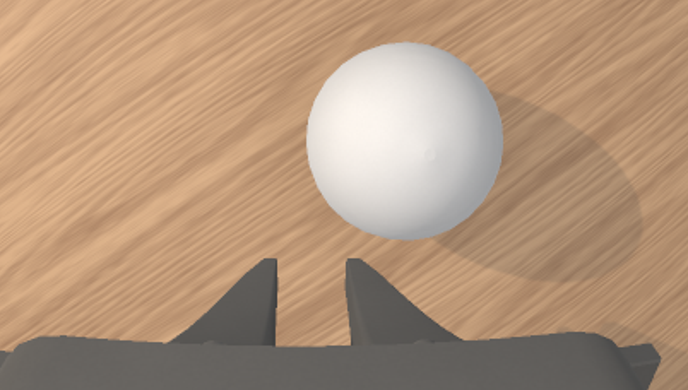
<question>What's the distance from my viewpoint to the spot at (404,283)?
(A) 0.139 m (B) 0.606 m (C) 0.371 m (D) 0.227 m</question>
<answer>(D)</answer>
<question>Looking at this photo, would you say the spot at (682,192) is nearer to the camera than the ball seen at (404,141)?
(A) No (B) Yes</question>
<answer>(A)</answer>
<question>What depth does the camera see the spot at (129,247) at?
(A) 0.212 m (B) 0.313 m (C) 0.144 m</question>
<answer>(A)</answer>
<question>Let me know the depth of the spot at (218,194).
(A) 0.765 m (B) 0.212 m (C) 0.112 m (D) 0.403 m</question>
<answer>(B)</answer>
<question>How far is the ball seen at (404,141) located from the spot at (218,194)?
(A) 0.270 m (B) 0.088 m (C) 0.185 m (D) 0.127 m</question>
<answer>(B)</answer>
